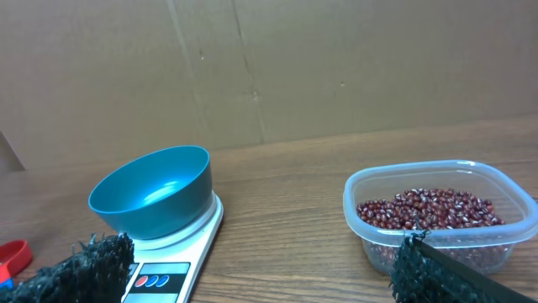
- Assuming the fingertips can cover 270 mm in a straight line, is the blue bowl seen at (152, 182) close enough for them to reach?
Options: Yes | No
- No
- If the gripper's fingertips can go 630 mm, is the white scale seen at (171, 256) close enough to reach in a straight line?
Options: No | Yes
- Yes
